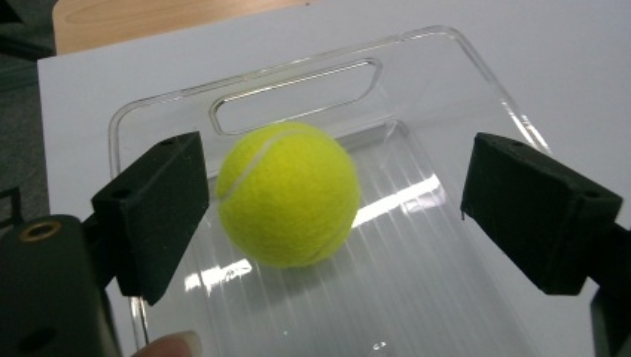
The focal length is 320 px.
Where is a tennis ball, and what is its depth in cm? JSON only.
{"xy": [287, 185], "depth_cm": 12.7}
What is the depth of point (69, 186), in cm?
19.4
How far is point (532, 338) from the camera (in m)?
0.166
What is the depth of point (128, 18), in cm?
28.0
